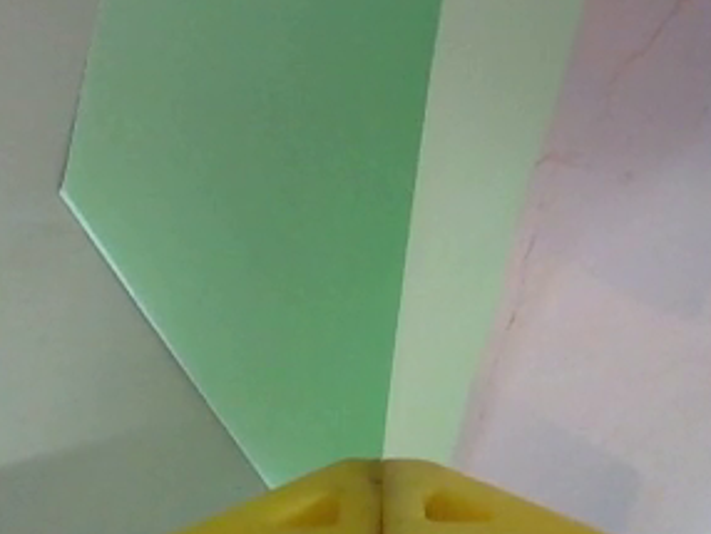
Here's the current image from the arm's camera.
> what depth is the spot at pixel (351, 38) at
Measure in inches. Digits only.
5.1
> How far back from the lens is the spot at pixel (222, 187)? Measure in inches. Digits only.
4.8
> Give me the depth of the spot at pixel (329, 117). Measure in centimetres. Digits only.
13.3
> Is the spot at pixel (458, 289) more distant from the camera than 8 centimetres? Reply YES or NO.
YES
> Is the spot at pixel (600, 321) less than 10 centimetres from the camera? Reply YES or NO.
NO
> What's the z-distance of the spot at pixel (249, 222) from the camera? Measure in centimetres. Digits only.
12.9
